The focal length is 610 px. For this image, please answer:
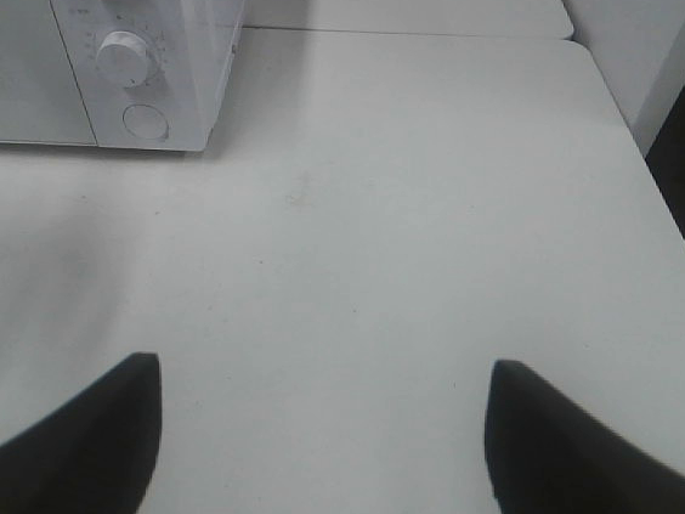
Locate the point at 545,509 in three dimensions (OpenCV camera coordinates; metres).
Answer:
(0.032, 0.040, 0.099)

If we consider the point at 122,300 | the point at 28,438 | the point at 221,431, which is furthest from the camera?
the point at 122,300

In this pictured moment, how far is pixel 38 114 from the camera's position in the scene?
495mm

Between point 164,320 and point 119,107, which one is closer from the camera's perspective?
point 164,320

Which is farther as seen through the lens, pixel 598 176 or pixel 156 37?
pixel 598 176

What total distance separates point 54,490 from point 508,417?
0.08 m

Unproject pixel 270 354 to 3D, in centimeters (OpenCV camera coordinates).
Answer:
(-4.8, 6.4, 40.0)

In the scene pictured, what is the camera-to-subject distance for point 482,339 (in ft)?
1.36

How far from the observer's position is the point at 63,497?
74mm

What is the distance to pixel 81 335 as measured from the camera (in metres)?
0.41

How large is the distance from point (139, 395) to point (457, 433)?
0.30 metres

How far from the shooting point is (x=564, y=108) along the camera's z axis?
0.59m

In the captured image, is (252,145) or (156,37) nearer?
(156,37)

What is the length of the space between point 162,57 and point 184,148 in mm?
87

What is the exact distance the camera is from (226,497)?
339mm

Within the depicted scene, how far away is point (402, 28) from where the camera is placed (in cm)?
68.8

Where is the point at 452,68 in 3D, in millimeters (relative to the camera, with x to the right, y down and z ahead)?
(115, -198, 637)

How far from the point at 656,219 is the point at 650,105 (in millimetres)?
136

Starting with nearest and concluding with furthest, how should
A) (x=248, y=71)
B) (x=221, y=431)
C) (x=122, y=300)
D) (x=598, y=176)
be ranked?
(x=221, y=431)
(x=122, y=300)
(x=598, y=176)
(x=248, y=71)

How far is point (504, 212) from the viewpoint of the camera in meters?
0.50

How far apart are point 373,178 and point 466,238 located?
3.91 inches

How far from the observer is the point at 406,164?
534 millimetres

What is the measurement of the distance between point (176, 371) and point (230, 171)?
0.649 ft
